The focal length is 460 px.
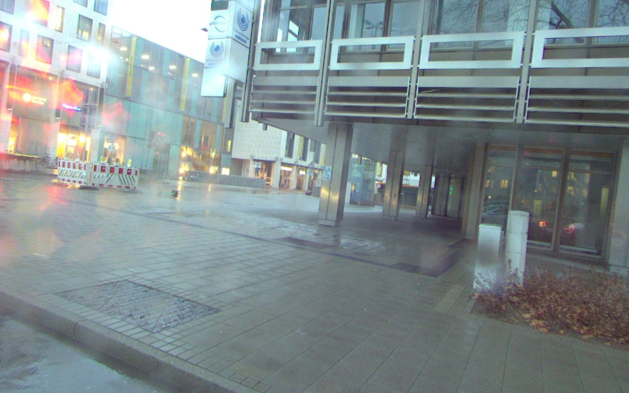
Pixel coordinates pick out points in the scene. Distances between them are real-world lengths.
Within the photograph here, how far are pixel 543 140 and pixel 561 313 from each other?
8.34 meters

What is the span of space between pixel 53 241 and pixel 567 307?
749 centimetres

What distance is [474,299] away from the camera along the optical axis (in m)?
7.06

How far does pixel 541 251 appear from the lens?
1407 centimetres

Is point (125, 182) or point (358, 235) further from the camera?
point (125, 182)

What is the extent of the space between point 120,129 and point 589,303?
64.1 ft

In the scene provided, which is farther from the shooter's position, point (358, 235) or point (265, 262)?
point (358, 235)

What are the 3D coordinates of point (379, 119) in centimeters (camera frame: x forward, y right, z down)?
(1329, 184, -213)

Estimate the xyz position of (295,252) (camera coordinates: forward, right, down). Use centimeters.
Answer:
(897, -38, 104)

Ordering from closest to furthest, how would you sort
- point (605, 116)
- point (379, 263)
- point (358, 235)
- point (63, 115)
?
point (379, 263) < point (605, 116) < point (358, 235) < point (63, 115)

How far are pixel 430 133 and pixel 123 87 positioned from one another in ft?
174

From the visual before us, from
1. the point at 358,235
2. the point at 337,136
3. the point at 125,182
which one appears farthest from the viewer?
the point at 125,182

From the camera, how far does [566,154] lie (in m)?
14.3

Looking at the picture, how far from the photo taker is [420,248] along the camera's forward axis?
38.6 ft

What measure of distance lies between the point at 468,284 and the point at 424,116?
5.10 metres

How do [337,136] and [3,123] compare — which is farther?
[3,123]

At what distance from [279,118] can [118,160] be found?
345 inches

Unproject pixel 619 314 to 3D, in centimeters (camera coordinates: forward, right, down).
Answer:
(583, 361, 135)

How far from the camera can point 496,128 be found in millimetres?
12101

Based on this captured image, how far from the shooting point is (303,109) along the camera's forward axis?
1426 cm

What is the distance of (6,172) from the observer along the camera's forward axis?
22977 millimetres

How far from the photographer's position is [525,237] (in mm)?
7534

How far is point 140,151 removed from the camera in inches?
958
